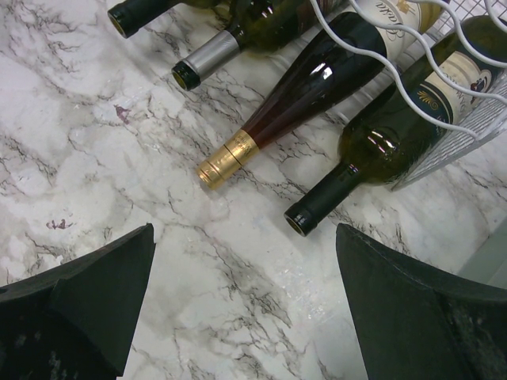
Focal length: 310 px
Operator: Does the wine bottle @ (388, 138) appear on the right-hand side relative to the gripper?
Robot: yes
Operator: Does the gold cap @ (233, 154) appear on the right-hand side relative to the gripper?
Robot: no
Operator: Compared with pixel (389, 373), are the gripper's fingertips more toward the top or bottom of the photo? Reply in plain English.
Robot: The gripper's fingertips are nearer the top of the photo than pixel (389, 373).
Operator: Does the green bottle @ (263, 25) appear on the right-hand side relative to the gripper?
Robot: yes
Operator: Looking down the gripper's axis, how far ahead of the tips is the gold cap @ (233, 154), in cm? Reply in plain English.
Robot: The forward offset of the gold cap @ (233, 154) from the gripper's fingertips along the gripper's axis is 13.9 centimetres.
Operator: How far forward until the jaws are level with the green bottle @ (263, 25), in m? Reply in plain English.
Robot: In the gripper's forward direction, the gap from the tips to the green bottle @ (263, 25) measures 0.246 metres.
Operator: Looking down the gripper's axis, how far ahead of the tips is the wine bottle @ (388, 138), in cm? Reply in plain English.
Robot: The axial distance from the jaws to the wine bottle @ (388, 138) is 13.6 centimetres.
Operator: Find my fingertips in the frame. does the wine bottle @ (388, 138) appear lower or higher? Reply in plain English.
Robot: In the frame, the wine bottle @ (388, 138) appears higher than the fingertips.
